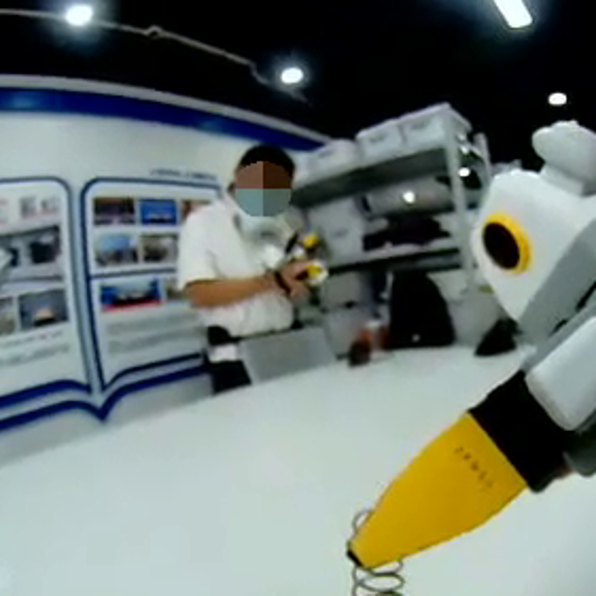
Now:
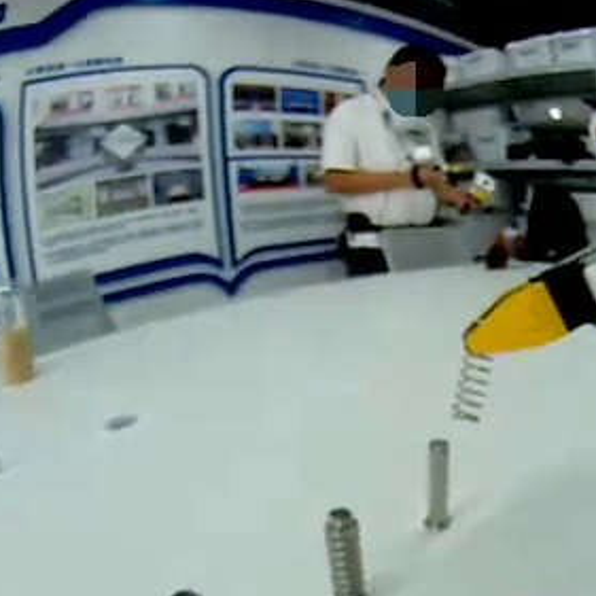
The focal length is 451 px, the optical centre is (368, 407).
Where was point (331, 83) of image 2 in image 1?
[188, 191]
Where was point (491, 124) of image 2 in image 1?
[345, 216]
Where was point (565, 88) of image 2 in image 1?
[417, 169]
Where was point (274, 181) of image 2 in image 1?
[136, 298]
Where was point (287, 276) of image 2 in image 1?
[155, 397]
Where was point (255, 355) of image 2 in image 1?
[112, 496]
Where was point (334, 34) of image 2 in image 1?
[189, 139]
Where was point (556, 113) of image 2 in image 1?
[410, 196]
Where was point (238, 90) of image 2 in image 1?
[99, 203]
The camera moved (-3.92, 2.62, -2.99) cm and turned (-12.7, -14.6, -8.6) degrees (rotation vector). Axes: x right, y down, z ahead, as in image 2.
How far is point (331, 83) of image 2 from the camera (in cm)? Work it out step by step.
Match in image 1: (188, 191)
Lens distortion: too large to triangulate
Depth by eye ≈ 218.4 cm
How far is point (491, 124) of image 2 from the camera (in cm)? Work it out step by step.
Match in image 1: (345, 216)
Lens distortion: too large to triangulate
Depth by eye ≈ 244.6 cm
